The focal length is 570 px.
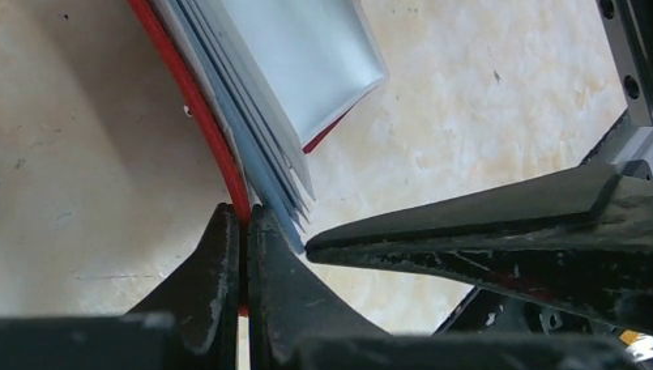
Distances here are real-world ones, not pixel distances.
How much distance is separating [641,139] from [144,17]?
0.458 metres

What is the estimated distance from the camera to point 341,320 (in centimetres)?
8.0

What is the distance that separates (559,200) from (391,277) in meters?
0.142

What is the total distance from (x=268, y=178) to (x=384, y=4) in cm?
16.6

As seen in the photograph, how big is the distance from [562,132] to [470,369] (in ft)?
1.256

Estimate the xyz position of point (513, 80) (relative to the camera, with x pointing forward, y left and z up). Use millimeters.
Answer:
(350, -110, 63)

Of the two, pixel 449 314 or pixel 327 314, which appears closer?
pixel 327 314

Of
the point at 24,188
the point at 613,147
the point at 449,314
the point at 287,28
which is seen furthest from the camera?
the point at 613,147

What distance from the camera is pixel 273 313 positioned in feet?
0.268

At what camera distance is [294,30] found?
0.208m

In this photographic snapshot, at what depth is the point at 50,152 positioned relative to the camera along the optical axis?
0.516ft

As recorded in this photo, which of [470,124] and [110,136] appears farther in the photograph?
[470,124]

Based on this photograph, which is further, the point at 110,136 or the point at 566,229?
the point at 110,136

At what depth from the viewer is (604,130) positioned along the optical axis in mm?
432

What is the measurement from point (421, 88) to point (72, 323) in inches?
10.51

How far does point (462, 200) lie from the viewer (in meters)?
0.143

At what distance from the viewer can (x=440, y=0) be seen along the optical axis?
0.305 meters

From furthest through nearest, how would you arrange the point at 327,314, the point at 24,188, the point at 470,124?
the point at 470,124, the point at 24,188, the point at 327,314

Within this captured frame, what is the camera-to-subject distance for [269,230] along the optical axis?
12.3cm

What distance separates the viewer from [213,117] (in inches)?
5.00

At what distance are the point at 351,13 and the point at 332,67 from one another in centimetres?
2.4

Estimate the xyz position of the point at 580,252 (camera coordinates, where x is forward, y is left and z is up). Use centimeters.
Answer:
(10.5, -4.3, -1.1)

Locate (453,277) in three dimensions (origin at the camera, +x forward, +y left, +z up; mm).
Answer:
(126, -26, -19)
